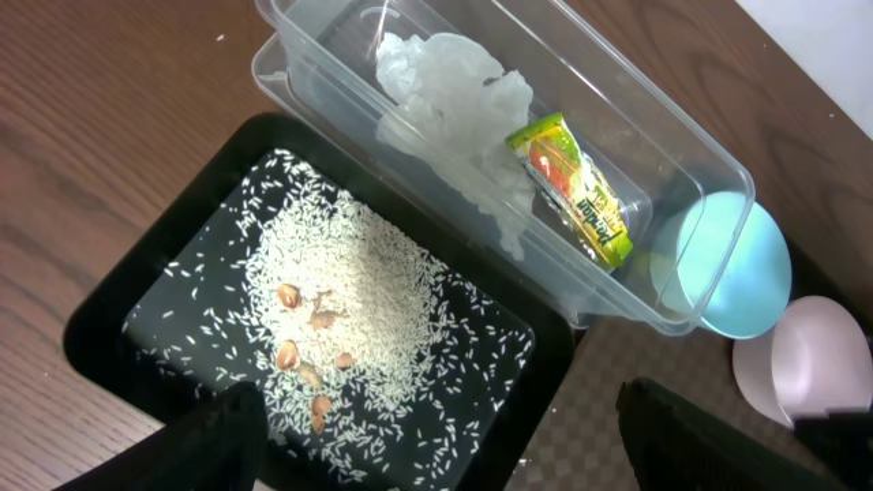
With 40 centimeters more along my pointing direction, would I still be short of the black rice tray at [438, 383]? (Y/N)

N

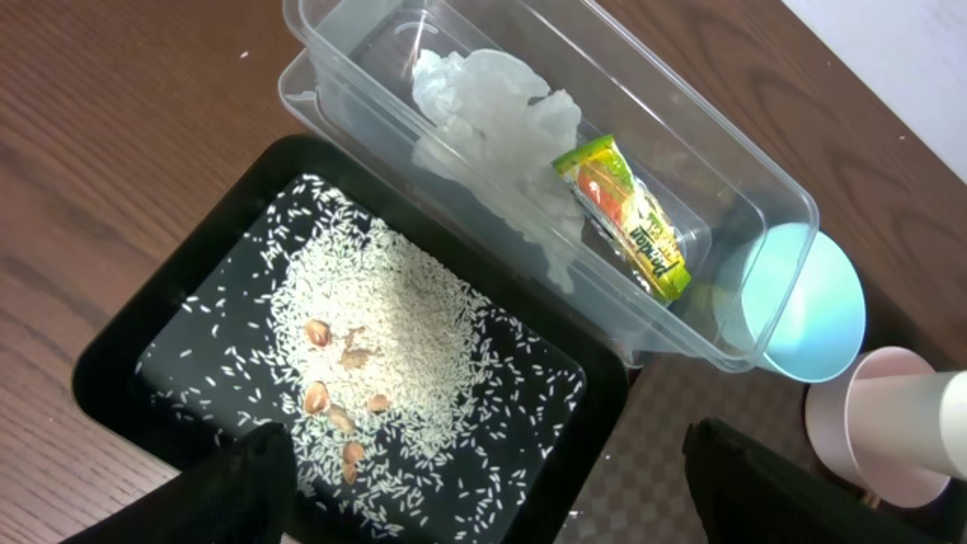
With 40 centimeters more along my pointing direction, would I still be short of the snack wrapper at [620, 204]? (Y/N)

N

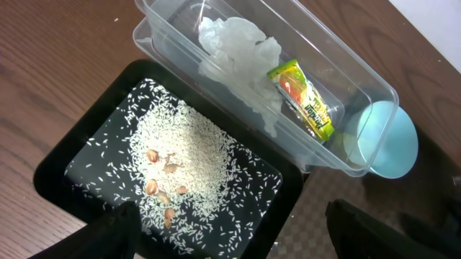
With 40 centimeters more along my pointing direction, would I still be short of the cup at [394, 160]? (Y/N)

N

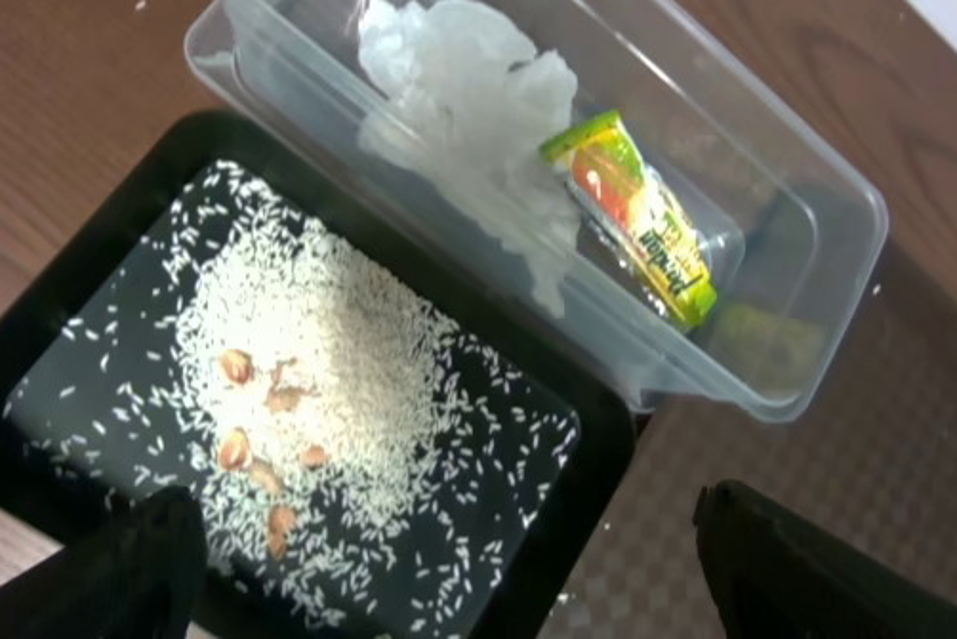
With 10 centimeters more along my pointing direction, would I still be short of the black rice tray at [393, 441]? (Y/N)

Y

